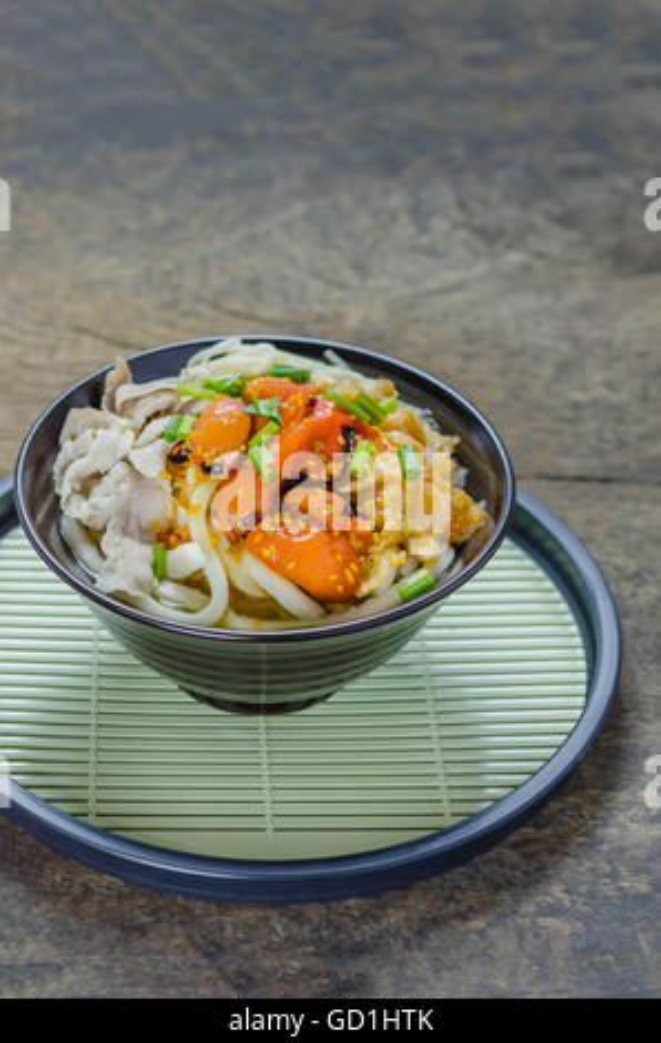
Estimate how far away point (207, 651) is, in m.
0.795
